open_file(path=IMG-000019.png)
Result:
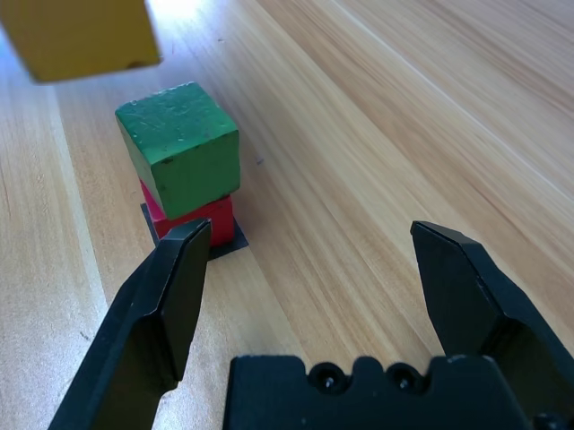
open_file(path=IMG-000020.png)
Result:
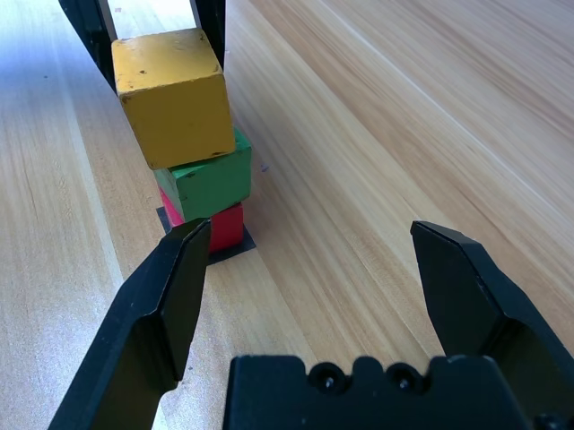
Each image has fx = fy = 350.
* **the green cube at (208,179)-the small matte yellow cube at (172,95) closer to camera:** The small matte yellow cube.
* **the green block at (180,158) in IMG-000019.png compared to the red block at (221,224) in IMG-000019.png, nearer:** The green block.
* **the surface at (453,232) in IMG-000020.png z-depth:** 11.1 cm.
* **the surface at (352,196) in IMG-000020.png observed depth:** 26.2 cm.
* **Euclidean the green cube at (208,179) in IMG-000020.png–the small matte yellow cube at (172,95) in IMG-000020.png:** 4.8 cm.
